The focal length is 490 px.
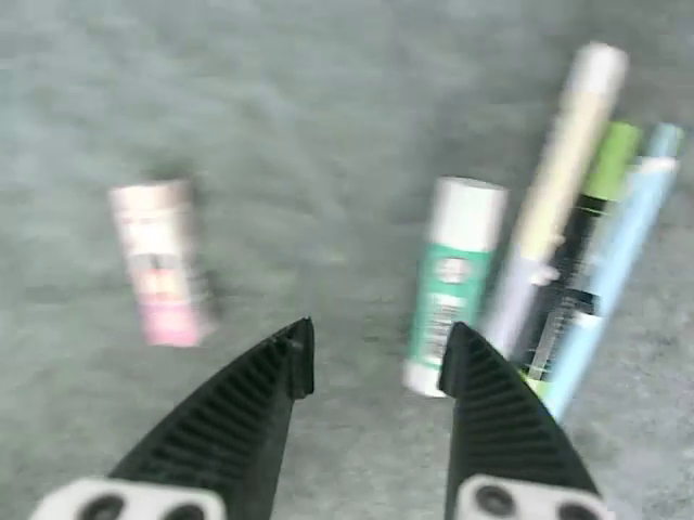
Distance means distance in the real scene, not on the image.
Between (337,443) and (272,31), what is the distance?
0.550 feet

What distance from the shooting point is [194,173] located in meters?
0.17

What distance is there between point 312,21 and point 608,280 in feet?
0.47

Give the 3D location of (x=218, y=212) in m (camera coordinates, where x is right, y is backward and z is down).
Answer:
(-0.051, -0.180, -0.018)

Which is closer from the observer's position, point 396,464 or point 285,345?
point 285,345

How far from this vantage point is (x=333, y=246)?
0.610 ft

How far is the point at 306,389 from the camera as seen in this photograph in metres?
0.12

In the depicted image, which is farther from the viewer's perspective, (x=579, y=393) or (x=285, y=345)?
(x=579, y=393)

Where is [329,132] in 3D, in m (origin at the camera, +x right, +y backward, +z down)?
(-0.010, -0.171, -0.045)

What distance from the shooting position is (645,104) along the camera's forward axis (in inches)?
6.71

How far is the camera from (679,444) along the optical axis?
22.6 centimetres

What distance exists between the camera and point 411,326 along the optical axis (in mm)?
199

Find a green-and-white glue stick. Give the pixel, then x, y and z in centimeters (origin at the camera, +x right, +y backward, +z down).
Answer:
(454,281), at (3.6, -17.9, 0.8)

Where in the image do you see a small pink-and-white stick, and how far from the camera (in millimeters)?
(161, 265), 169 millimeters

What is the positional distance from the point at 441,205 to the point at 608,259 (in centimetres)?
6.9

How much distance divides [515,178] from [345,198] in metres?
0.06

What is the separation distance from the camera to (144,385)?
0.20m

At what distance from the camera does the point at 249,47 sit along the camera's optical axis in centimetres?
16.1

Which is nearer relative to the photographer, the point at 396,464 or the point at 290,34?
the point at 290,34
